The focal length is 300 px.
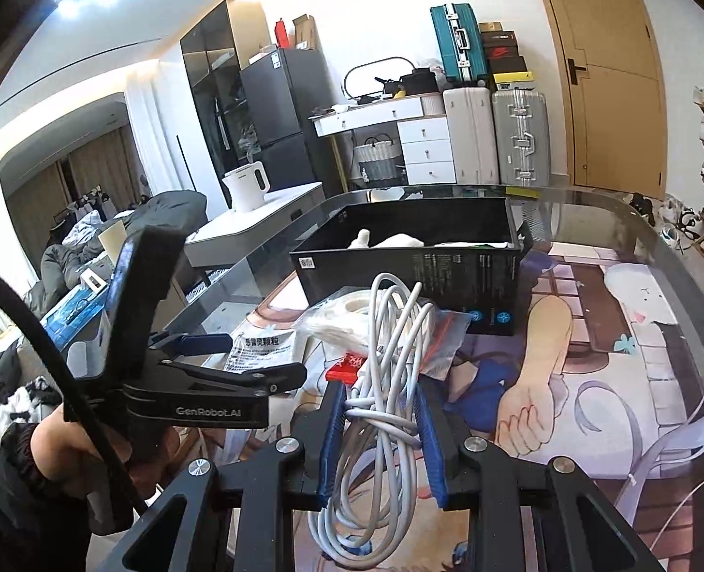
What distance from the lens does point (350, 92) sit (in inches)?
82.97

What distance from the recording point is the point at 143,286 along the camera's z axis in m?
0.13

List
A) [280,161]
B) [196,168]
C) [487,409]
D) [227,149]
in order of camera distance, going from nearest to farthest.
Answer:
1. [487,409]
2. [280,161]
3. [227,149]
4. [196,168]

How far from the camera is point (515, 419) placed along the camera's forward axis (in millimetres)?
143

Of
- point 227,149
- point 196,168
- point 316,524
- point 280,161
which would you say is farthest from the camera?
point 196,168

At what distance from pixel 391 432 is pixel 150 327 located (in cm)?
13.2

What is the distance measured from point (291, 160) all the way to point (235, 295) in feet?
7.20

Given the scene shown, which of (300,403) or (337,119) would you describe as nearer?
(300,403)

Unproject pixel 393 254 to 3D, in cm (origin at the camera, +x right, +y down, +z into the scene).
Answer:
(2.9, -2.2, 20.5)

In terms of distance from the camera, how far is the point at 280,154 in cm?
229.6

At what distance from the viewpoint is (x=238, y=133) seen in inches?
97.60

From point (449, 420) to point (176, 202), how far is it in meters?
2.18

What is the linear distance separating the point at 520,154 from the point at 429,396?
75.64 inches

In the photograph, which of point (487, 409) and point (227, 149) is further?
point (227, 149)

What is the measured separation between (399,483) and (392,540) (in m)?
0.02

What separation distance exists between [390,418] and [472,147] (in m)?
1.96

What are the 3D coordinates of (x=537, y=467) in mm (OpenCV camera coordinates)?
(51, 49, 58)

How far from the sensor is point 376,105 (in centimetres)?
176.7

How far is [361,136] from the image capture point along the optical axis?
2401 mm

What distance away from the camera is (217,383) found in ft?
0.47

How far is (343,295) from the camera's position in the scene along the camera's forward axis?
22.0cm

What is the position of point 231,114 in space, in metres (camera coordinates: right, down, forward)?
(-1.194, -1.686, 2.372)

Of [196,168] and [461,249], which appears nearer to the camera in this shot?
[461,249]
